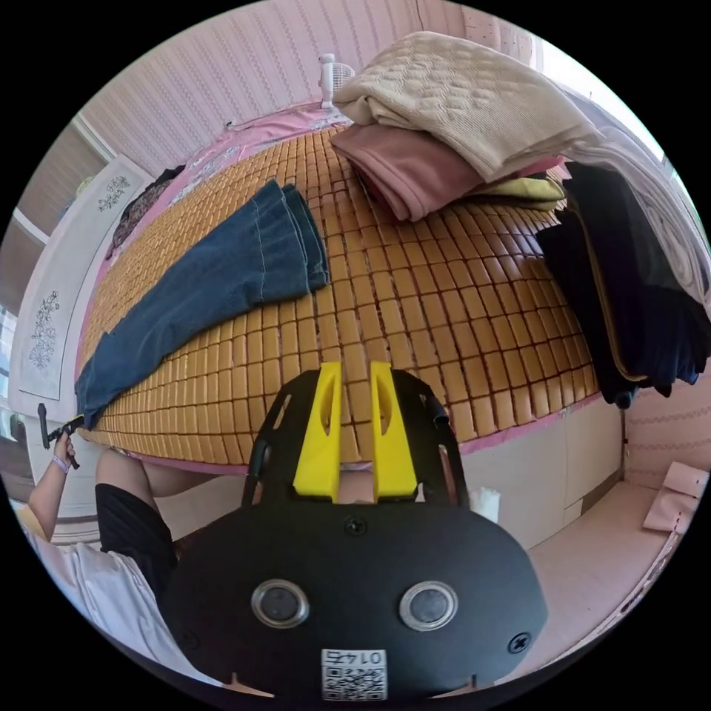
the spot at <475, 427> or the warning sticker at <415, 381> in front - not in the image
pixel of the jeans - <214, 281>
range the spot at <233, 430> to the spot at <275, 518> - 7 inches
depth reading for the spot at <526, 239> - 7 inches
